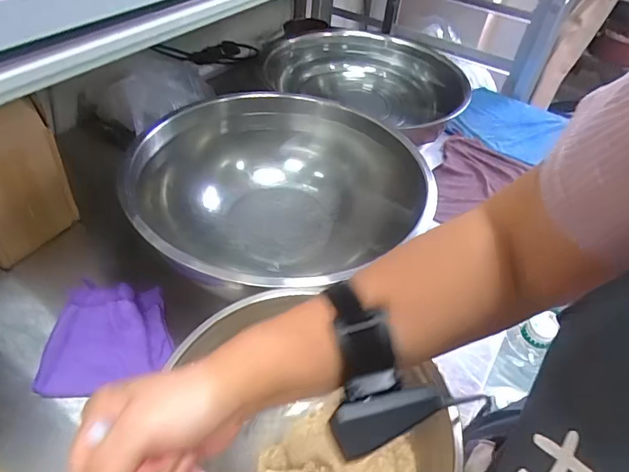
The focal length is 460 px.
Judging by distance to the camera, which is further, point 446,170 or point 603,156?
point 446,170

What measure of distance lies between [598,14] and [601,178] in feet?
7.87

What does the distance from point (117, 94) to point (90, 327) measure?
46.2cm

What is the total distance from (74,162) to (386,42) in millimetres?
700

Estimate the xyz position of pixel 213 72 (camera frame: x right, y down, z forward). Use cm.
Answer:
(-23.5, -38.2, 106.7)

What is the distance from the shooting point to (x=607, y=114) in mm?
221

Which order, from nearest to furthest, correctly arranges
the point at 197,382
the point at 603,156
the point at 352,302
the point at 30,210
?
the point at 603,156 → the point at 197,382 → the point at 352,302 → the point at 30,210

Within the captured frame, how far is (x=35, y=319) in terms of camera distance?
0.55 m

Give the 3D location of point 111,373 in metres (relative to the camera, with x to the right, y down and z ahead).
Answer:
(-0.225, 0.152, 0.507)

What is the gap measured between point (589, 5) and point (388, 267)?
7.641 feet

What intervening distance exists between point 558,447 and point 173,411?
186 mm

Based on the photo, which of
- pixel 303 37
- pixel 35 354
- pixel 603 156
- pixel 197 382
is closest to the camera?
pixel 603 156

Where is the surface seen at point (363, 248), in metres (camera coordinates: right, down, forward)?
(0.061, 0.016, 0.565)

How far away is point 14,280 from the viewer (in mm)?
602

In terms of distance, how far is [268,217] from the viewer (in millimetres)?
625

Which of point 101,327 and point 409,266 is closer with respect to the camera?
point 409,266

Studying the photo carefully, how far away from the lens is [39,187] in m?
0.58

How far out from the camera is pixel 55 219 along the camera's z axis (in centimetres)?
62.6

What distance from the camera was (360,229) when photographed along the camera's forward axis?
56.4 cm

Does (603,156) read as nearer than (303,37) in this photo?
Yes

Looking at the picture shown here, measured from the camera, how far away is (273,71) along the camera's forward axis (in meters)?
0.91

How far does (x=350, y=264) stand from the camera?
0.56 metres

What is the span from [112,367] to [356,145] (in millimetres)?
441
